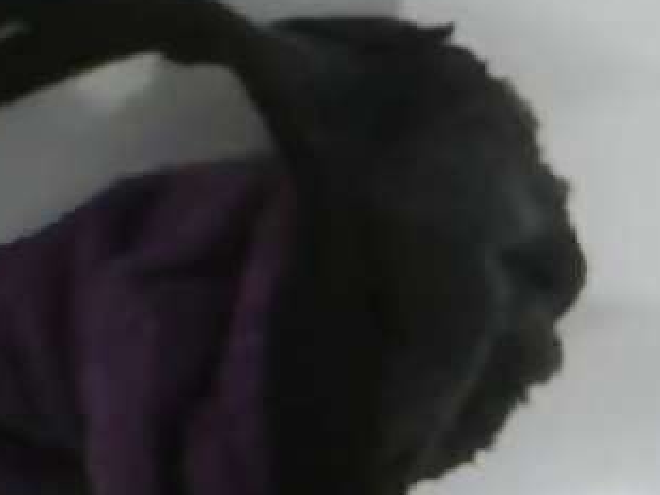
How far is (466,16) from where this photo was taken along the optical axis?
0.406 feet

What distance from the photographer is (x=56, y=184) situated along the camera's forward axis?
13.1 centimetres

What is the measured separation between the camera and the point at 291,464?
105mm

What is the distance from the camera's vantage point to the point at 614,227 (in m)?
0.13

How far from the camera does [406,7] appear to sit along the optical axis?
123 millimetres

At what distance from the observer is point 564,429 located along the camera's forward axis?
0.454 feet

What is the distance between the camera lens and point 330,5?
0.402 ft

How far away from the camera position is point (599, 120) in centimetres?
12.8
